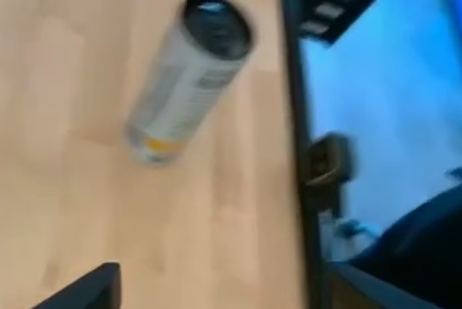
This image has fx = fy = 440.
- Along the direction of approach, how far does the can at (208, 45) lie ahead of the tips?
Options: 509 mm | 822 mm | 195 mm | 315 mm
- 195 mm
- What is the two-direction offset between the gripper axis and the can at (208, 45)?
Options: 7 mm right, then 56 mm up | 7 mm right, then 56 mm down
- 7 mm right, then 56 mm up
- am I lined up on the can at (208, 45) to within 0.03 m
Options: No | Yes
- No
